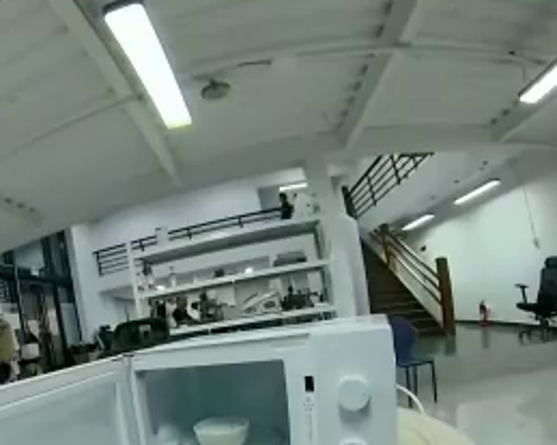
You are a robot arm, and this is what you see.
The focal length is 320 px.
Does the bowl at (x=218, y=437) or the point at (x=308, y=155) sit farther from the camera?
The point at (x=308, y=155).
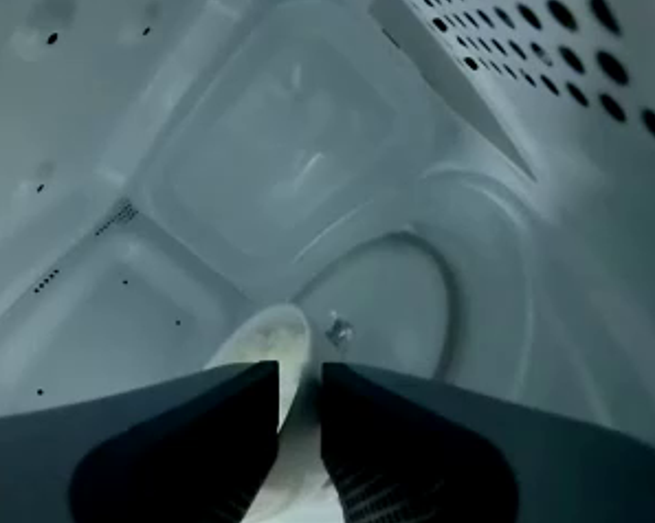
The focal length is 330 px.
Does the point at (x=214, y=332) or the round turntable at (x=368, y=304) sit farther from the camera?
The point at (x=214, y=332).
